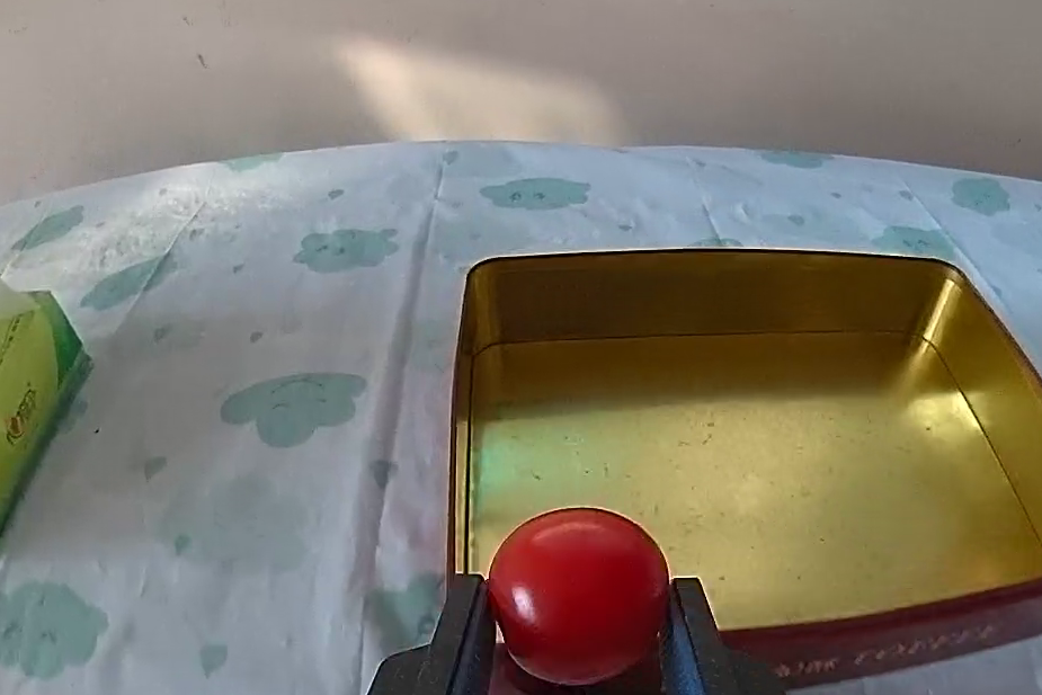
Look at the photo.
The red tomato at (579, 585) measures 0.029 m across.
The direct distance between the gold tin tray at (836, 442) and the red tomato at (579, 585) works out to 0.212 m.
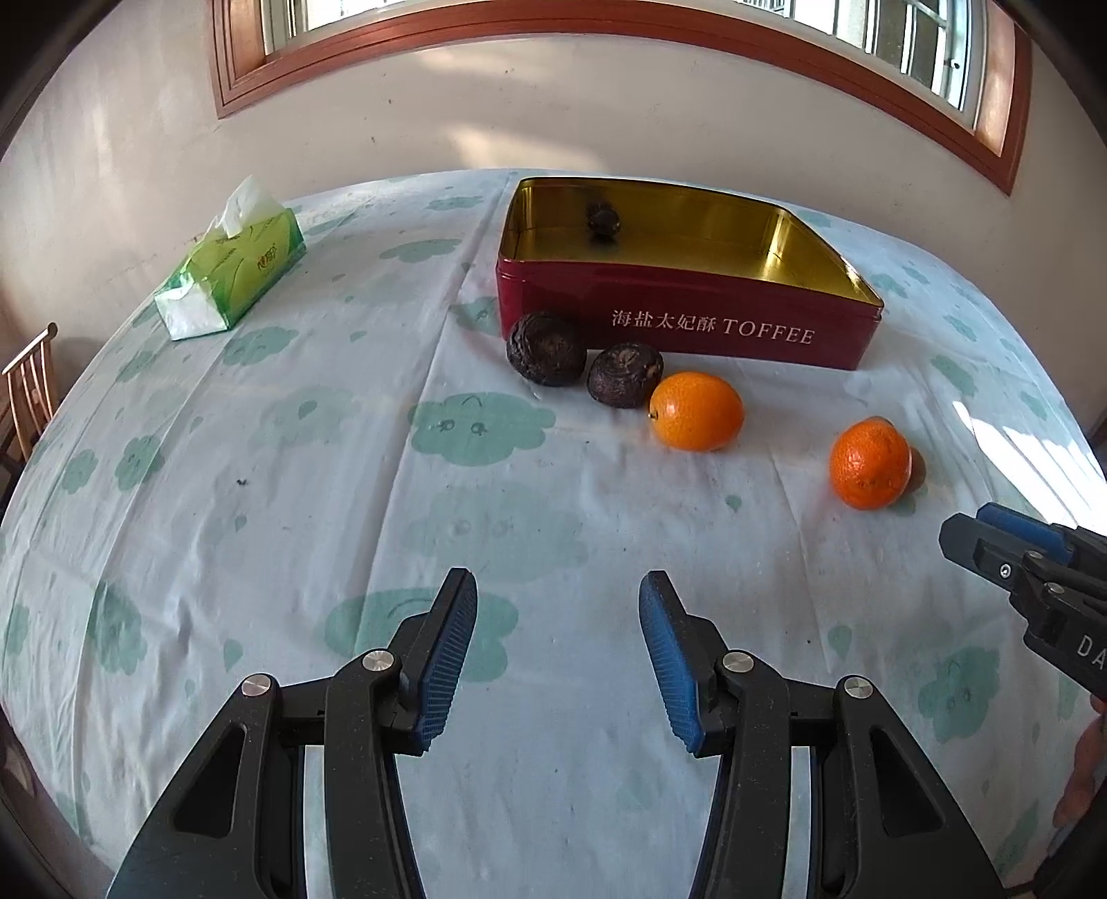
The dark wrinkled fruit at (547, 350) measures 0.038 m across.
The direct distance between the green tissue pack at (255, 241) and the dark wrinkled fruit at (547, 350) works out to 0.297 m.
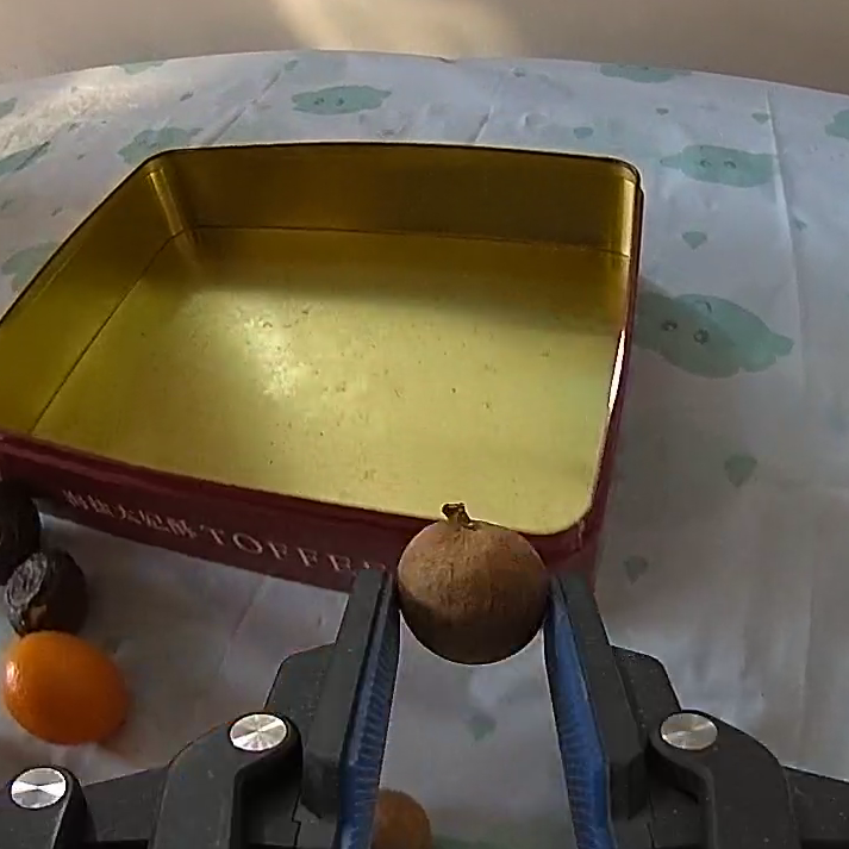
The small brown fruit at (469, 578) measures 0.025 m across.
The direct distance between the gold tin tray at (278, 353) and the small brown fruit at (469, 578) works out to 0.203 m.
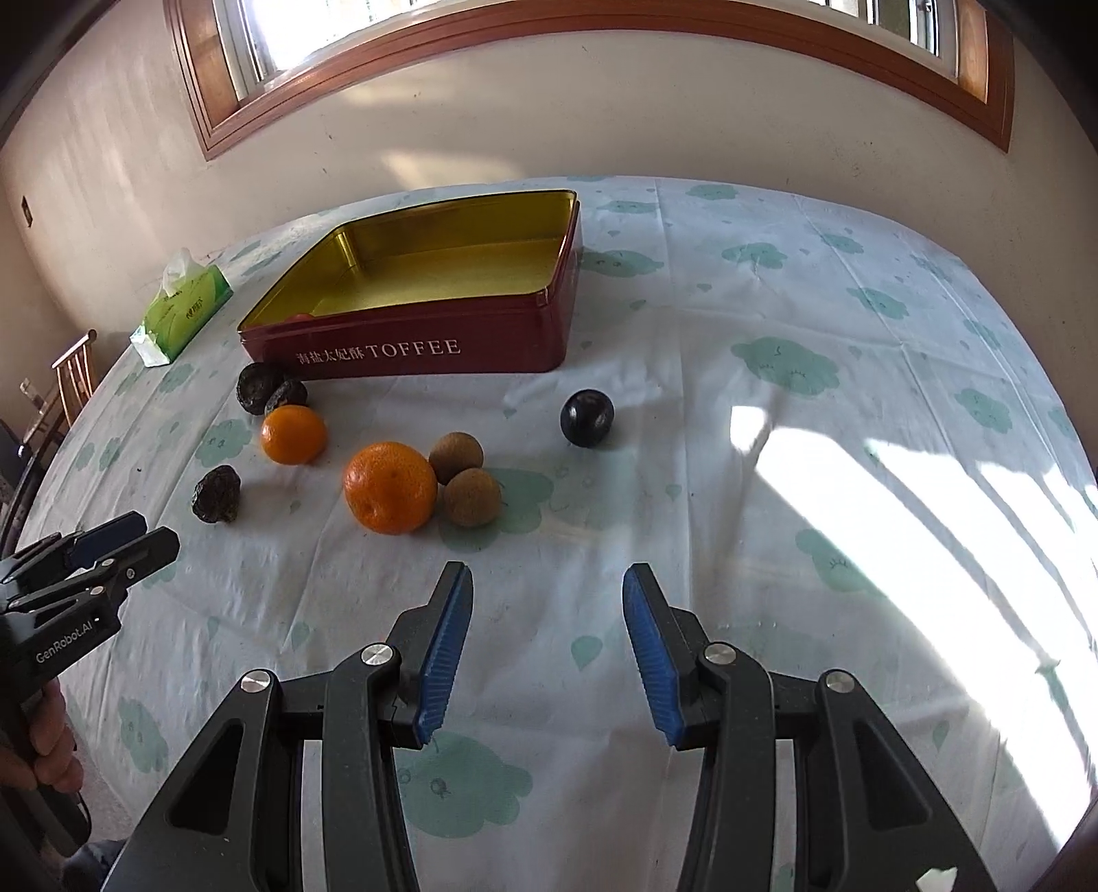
The direct distance between the small brown fruit at (471, 497) and the cloth at (840, 460) works out to 0.182 m.
